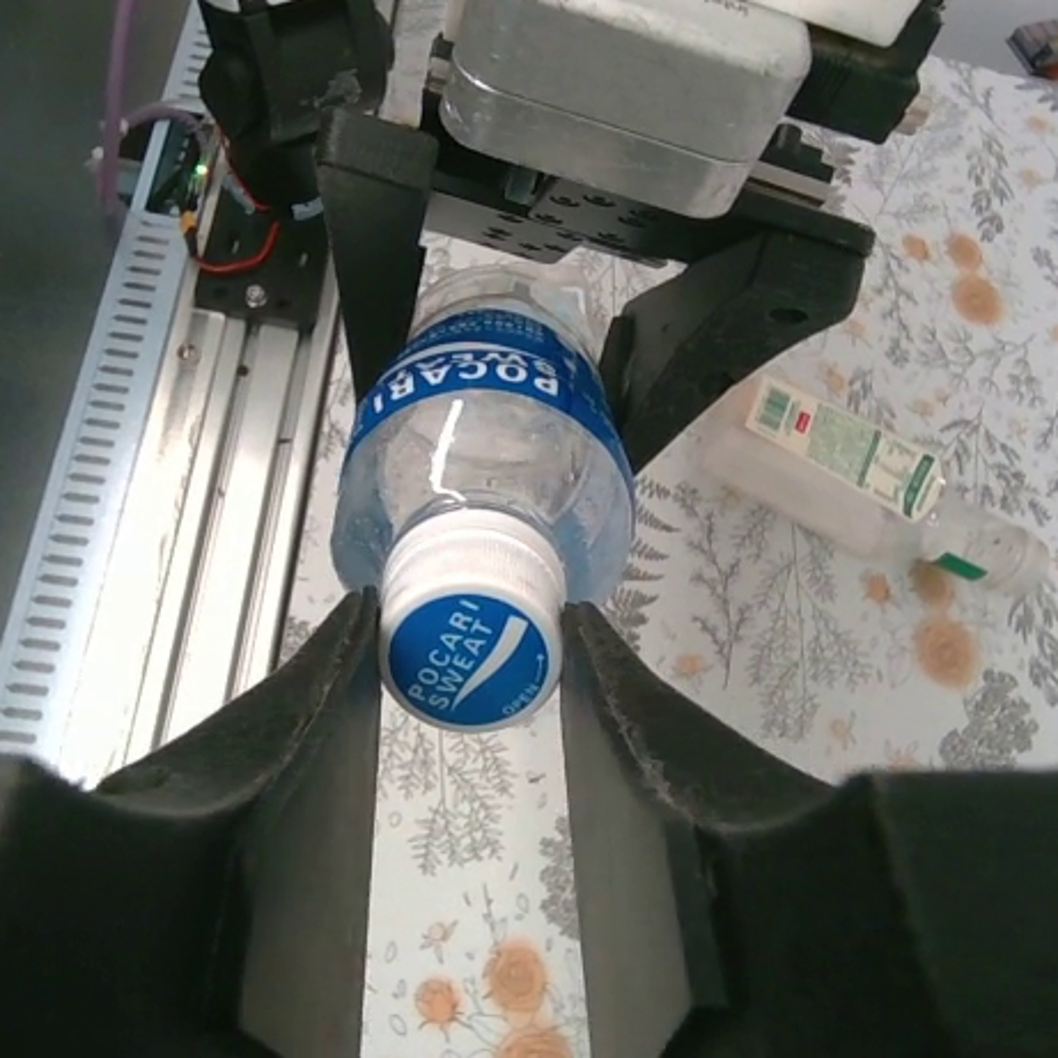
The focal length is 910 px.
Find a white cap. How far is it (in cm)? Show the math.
Pixel: (473, 588)
Opposite edges: (473, 508), (473, 730)
Span in the image = 730 - 508 = 222 px
Real span ≈ 3.5 cm
Distance = focal length · real span / span in the image = 910 · 3.5 / 222 = 14.3 cm
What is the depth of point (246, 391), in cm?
51.3
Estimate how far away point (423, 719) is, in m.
0.141
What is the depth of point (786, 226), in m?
0.167
